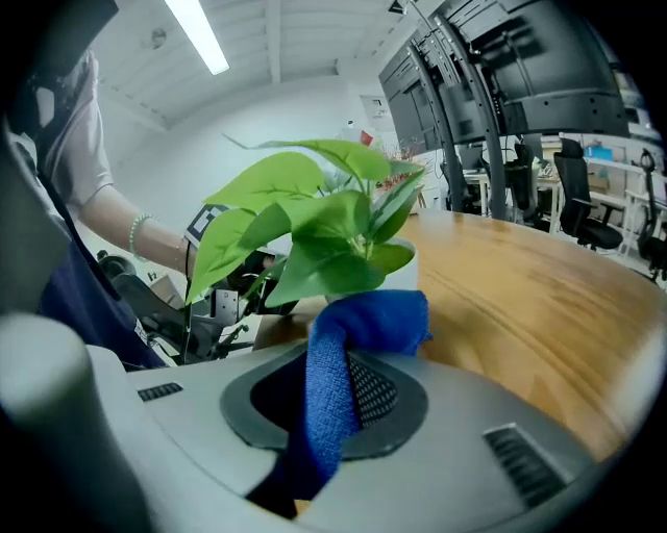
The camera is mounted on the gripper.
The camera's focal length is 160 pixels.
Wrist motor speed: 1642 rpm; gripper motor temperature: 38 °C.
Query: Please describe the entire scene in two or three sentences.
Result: A gripper is positioned at a wooden table, with a blue cloth at its opening and a green potted plant just beyond it. A person wearing a beaded bracelet stands on the left beside some equipment. The background shows a bright, white-walled room with large dark screens on stands, office chairs and desks.
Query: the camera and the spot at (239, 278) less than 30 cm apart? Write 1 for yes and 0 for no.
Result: 1
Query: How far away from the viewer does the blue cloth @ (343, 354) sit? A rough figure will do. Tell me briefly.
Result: 9 cm.
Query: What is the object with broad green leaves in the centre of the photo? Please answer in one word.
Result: Plant
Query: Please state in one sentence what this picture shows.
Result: The picture shows a close view from a gripper of a blue cloth and a leafy potted plant on a wooden table in an office-like room, with a person at the left.
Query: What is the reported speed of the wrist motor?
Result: The reported wrist motor speed is 1642 rpm.
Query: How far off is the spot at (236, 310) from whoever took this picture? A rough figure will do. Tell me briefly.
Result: The spot at (236, 310) sits about 16 cm away.
